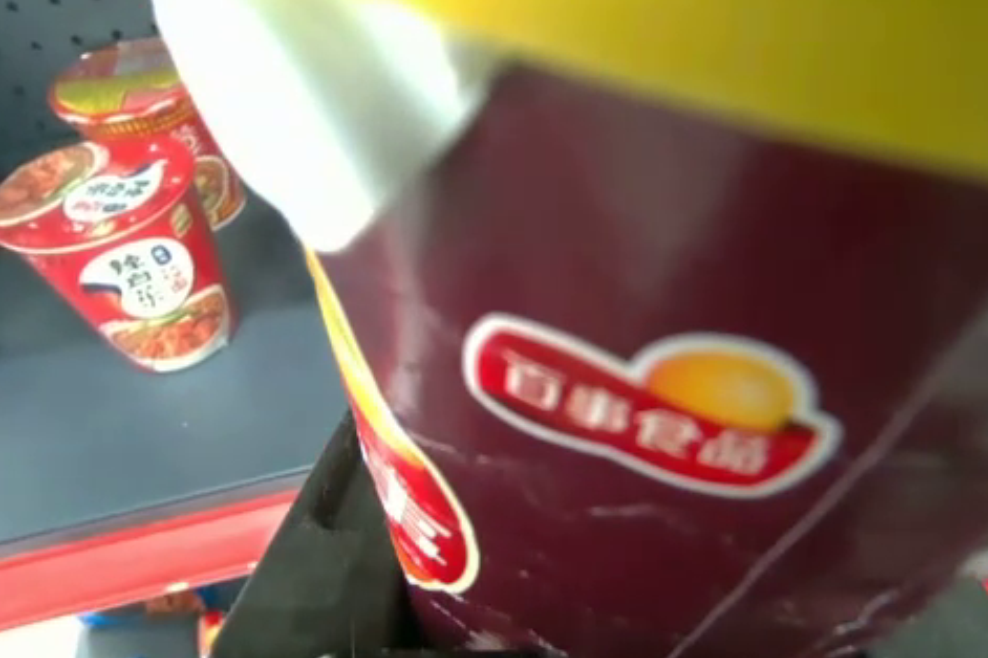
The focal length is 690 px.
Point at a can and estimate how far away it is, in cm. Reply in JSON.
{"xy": [97, 214], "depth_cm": 31.8}
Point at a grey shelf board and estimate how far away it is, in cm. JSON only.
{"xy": [78, 443], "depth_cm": 36.0}
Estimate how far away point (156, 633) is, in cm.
65.0
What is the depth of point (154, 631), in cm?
65.1
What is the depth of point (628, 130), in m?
0.03
